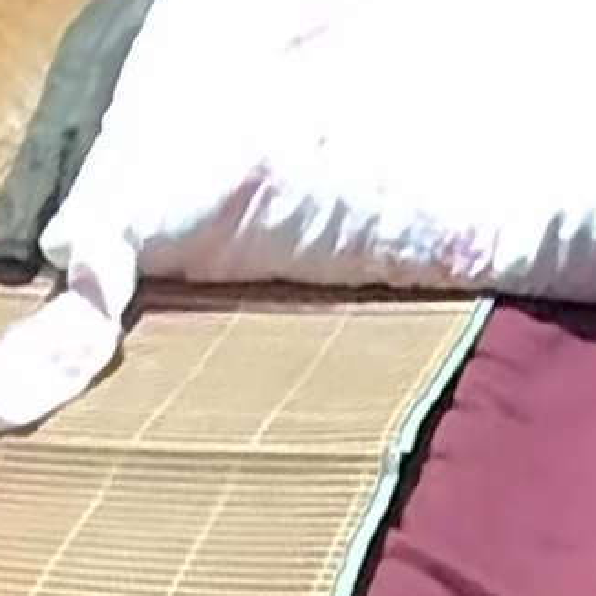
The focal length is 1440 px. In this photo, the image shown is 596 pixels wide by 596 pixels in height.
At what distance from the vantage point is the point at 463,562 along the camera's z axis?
0.638m

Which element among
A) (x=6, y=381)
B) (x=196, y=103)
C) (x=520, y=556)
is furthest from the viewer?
(x=196, y=103)

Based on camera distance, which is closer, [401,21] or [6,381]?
[6,381]

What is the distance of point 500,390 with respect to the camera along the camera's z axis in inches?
29.63

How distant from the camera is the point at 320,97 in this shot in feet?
2.898

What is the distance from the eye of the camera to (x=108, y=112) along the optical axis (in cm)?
98.2

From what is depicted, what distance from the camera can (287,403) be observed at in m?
0.759

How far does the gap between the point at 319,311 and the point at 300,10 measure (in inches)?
9.27

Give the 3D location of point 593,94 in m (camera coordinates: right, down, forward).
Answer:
(0.178, -0.123, 0.858)

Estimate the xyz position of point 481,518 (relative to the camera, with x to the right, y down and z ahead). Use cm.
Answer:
(8.6, 10.4, 67.1)

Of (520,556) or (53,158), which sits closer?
(520,556)

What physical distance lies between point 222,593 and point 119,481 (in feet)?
0.356

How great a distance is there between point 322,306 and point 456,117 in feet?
0.451

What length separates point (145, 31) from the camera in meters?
1.027

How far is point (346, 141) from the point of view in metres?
0.857

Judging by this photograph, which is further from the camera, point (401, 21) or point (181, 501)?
point (401, 21)

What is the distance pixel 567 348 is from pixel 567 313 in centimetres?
3.5

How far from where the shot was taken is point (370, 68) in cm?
91.3

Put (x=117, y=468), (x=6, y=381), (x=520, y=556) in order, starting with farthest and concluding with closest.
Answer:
(x=6, y=381) → (x=117, y=468) → (x=520, y=556)

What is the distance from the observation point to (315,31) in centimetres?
94.4

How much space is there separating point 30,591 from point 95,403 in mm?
167

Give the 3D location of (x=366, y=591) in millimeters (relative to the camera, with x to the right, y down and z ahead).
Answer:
(30, 128, 627)

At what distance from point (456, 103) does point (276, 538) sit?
33.4 centimetres
